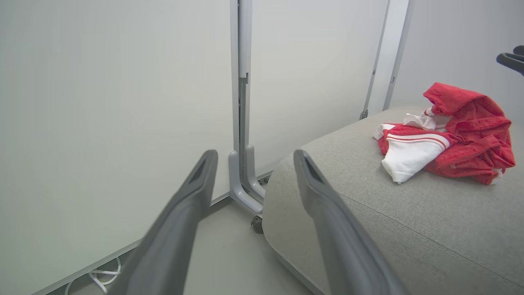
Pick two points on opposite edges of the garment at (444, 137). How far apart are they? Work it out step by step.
Actual size ≈ 16.3 cm
Edges: (444, 176), (446, 85)
Size in the image = √((446 − 444)² + (176 − 85)²) = 91 px
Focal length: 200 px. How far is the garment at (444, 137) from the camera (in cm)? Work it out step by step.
Depth = focal length × actual size / size in the image = 200 × 16.3 / 91 = 35.8 cm
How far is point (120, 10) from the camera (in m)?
0.383
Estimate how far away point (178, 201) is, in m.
0.074
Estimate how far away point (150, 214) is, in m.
0.559
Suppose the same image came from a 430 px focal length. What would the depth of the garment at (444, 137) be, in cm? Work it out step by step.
Depth = focal length × actual size / size in the image = 430 × 16.3 / 91 = 77.0 cm
